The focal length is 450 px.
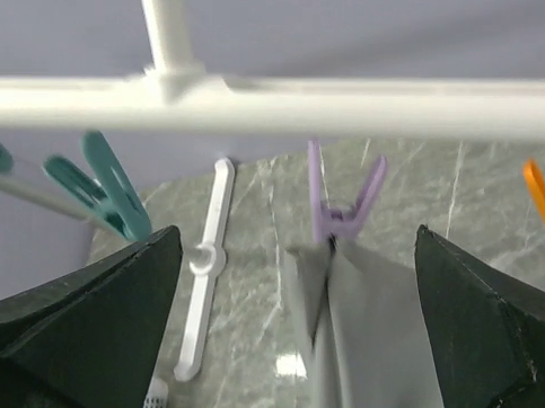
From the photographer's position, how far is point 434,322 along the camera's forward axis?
12.2 cm

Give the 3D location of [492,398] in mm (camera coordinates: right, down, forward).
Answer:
(42, 37, 82)

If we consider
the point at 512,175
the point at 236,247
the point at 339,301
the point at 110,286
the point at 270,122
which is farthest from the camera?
the point at 236,247

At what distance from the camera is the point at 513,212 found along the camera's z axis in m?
0.540

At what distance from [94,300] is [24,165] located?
930mm

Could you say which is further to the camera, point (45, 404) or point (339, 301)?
point (339, 301)

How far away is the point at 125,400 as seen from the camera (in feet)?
0.371

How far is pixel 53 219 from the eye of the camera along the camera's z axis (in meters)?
0.937

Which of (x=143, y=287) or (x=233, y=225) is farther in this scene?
(x=233, y=225)

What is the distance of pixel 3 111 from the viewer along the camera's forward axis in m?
0.193

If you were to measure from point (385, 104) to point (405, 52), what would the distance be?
430 mm

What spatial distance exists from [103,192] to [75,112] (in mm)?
47

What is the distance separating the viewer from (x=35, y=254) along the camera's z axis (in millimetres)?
894

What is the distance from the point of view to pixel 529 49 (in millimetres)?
512

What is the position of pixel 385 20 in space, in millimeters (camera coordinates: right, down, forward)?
(131, -214, 498)

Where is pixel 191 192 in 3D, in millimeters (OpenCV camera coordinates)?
(-155, -24, 870)

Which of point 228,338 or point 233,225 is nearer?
point 228,338

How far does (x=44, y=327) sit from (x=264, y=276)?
25.01 inches

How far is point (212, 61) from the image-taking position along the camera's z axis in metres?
0.592

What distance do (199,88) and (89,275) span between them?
0.089m

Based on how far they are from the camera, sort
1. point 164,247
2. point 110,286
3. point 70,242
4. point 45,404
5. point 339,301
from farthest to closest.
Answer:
point 70,242
point 339,301
point 164,247
point 110,286
point 45,404

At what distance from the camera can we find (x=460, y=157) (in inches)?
23.75

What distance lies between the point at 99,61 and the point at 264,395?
51.5cm
